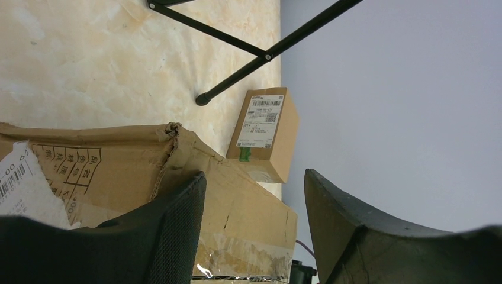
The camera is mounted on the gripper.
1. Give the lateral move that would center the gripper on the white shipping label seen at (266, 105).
2.2 centimeters right.
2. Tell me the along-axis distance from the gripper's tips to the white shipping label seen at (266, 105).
About 33.1 centimeters.
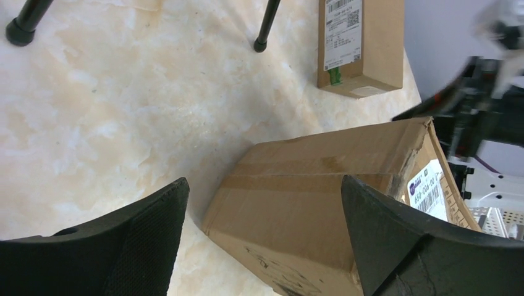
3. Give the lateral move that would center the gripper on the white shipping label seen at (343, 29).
12.6 centimeters right.
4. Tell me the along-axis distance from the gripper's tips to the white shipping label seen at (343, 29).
About 35.1 centimeters.
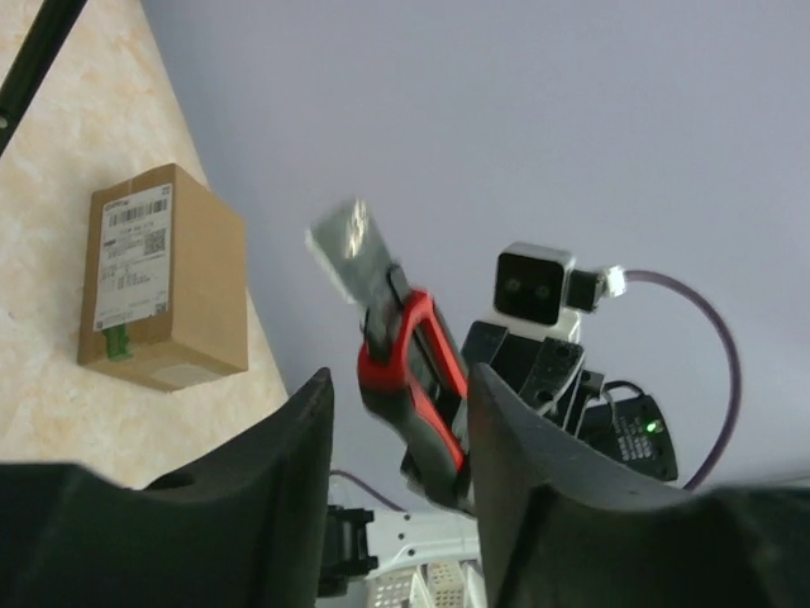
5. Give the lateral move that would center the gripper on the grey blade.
0.9 centimeters left.
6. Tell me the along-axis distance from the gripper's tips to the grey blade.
About 1.1 centimeters.
